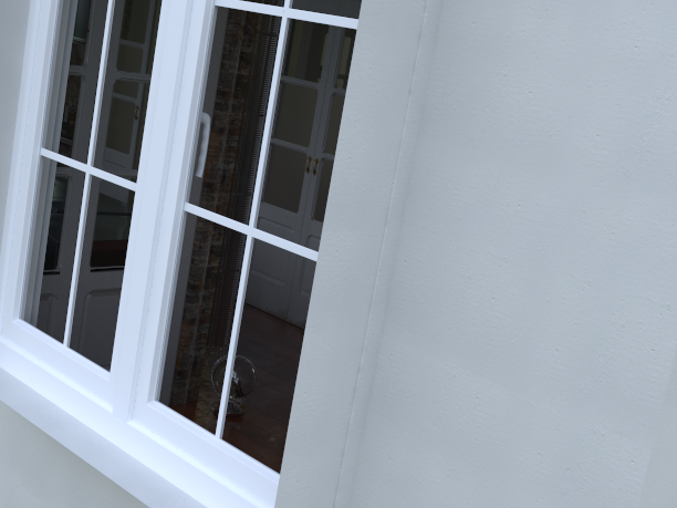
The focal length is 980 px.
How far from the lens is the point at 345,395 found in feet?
7.49

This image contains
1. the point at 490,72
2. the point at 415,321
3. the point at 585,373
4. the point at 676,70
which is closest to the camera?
the point at 676,70

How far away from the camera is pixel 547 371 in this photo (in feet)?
6.61

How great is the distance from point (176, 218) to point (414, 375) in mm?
813

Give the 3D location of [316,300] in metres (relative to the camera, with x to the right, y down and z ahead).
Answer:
(-0.05, 0.10, 2.12)

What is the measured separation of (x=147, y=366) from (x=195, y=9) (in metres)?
0.98

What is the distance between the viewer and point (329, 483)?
233cm

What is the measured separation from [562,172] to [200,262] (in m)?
3.09

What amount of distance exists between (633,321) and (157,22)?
3027mm

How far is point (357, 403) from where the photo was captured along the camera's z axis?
233 cm

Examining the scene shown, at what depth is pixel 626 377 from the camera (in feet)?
6.21

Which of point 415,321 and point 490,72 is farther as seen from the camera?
point 415,321

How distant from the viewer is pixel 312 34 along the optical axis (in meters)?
6.45

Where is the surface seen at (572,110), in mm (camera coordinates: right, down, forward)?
(473, -290, 1948)

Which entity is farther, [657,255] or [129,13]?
[129,13]

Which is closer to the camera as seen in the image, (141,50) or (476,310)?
(476,310)

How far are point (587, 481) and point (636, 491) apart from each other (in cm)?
11

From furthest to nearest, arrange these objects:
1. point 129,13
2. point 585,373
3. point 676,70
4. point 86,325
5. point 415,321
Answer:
1. point 86,325
2. point 129,13
3. point 415,321
4. point 585,373
5. point 676,70

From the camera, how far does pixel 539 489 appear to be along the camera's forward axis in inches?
80.4

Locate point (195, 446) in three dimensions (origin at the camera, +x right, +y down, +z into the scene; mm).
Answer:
(-374, 503, 2615)

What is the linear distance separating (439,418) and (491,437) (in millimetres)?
141

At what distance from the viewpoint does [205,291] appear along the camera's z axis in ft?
16.1

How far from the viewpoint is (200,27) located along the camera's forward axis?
100.0 inches
